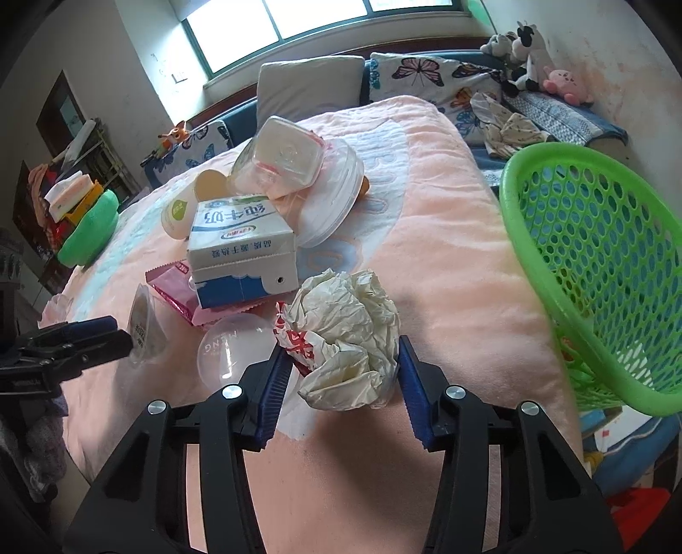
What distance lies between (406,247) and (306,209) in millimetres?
85

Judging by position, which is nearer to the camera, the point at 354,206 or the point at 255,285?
the point at 255,285

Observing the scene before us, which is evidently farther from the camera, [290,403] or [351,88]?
[351,88]

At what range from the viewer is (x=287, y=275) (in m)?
0.160

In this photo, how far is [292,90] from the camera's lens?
3.115 ft

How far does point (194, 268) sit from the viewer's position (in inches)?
5.17

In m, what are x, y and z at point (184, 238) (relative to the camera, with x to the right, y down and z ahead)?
(-0.211, -0.049, 0.303)

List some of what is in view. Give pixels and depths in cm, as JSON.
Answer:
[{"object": "crumpled paper wad", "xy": [346, 337], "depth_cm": 10.2}]

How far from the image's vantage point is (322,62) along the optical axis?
87.5cm

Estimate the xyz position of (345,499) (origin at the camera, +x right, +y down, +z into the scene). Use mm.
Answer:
(1, 106, 91)

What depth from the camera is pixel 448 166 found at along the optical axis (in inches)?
8.97

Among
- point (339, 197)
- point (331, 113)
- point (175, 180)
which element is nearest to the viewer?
point (339, 197)

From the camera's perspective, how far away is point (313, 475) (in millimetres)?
102

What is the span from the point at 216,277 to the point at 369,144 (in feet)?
0.892

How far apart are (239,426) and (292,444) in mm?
69

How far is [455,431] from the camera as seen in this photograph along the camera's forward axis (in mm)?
61

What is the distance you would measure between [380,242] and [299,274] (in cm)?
6.4

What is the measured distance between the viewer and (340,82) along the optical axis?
0.919 meters
